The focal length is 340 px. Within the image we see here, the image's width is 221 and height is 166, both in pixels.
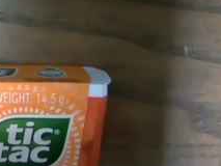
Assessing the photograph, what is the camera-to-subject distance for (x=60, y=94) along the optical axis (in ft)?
0.249

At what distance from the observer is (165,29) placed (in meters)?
0.097

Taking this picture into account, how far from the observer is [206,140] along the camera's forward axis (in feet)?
0.365

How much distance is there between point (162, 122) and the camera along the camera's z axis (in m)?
0.105

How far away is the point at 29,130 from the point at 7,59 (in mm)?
23

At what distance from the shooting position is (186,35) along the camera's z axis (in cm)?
9.9

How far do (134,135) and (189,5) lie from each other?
0.130ft

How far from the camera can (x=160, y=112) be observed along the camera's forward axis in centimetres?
10.4

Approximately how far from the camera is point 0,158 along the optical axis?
0.075m

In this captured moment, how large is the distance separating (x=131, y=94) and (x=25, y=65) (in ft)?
0.103

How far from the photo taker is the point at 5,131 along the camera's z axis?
74mm

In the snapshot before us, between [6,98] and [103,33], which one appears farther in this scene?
[103,33]

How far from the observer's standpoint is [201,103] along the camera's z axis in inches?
4.20

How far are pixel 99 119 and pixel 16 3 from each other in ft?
0.118

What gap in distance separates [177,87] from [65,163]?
4.1 cm

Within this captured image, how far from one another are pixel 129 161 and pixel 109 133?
0.012 meters

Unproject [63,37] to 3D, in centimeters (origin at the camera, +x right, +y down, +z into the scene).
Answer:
(-1.3, -1.2, 9.0)

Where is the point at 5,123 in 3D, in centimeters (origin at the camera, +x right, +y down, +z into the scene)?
(-2.3, 0.9, 7.3)

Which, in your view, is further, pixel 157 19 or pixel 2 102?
pixel 157 19

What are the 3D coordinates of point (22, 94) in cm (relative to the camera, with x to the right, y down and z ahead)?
(-1.9, 0.3, 7.3)
